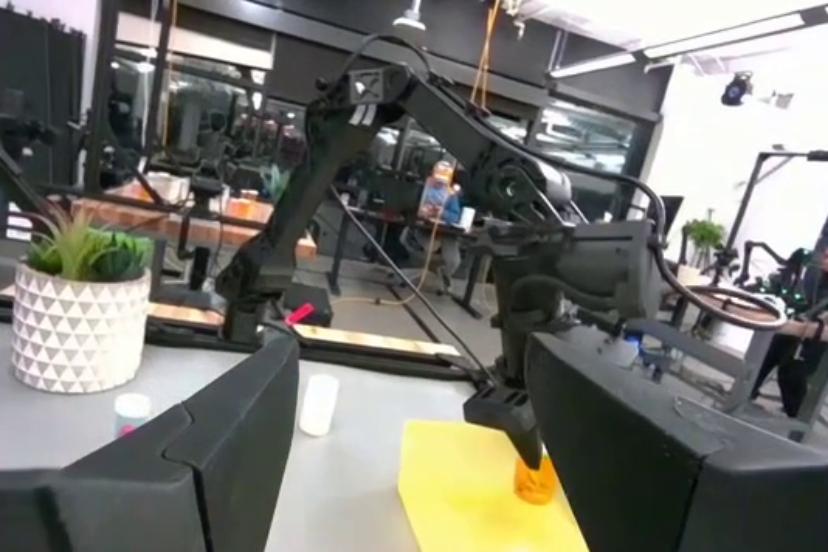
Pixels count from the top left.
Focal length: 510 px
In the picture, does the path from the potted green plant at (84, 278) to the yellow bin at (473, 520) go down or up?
Down.
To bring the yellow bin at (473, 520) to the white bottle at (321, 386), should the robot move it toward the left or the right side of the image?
Left.
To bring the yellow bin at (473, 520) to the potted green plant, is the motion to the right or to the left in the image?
Left.
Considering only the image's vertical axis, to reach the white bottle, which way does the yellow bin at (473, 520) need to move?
Up.
